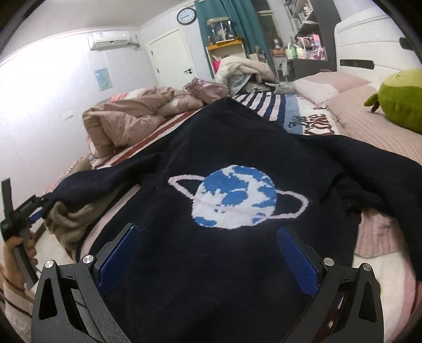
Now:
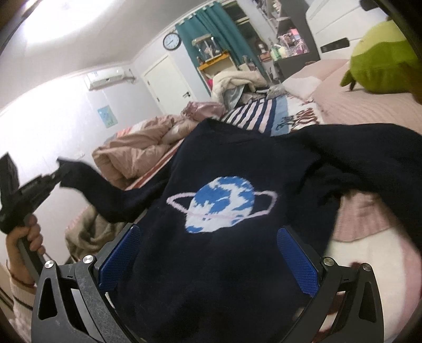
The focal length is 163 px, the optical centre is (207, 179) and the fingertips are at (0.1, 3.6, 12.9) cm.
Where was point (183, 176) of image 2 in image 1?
[190, 155]
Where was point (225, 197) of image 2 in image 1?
[242, 189]
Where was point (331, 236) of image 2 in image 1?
[353, 250]
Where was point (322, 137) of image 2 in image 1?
[347, 150]
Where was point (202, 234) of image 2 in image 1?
[218, 230]
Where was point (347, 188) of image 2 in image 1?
[367, 206]
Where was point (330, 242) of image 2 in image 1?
[350, 255]
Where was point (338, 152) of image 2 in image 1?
[365, 171]
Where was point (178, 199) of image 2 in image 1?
[183, 181]
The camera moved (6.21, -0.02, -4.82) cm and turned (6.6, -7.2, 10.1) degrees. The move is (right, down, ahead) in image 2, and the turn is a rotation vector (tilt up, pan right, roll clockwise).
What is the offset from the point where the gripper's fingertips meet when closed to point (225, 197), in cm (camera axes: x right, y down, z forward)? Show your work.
In image 1: (242, 189)
Lens distortion: small
Corrected for the turn = (242, 189) rotated by (-6.6, 7.2, -10.1) degrees = (268, 200)
Parallax in x = 268 − 225 = 43 px
Pixels from centre = 268 − 207 = 61 px
Depth = (focal length × move right − pixels from centre × move ahead) / parallax = (163 × 6.21 − 61 × (-4.82)) / 43 = (1012.23 − (-294.02)) / 43 = 1306.25 / 43 = 30.4 cm
Right of the camera = (x − centre x) × depth / focal length = (225 − 207) × 30.4 / 163 = 3.4 cm
Down from the camera = (y − centre y) × depth / focal length = (197 − 179) × 30.4 / 163 = 3.4 cm
From the fingertips = (right, down, depth) − fingertips = (3.4, 3.4, 30.4) − (0.1, 3.6, 12.9) = (3.3, -0.2, 17.5) cm
Between the fingers? no
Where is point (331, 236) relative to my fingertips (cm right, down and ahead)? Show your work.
In image 1: (353, 250)
Lens distortion: too large to triangulate
Estimated depth ≈ 14.2 cm
Right of the camera ≈ 14.7 cm
Down from the camera ≈ 6.7 cm
From the fingertips = (right, down, depth) − fingertips = (14.7, 6.7, 14.2) − (0.1, 3.6, 12.9) = (14.6, 3.1, 1.3) cm
Between the fingers? no
